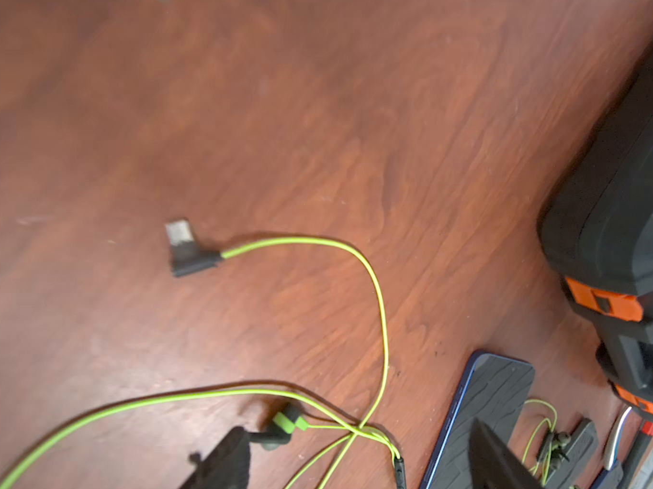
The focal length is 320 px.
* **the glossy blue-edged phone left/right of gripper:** right
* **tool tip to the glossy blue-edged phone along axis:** 13.5 centimetres
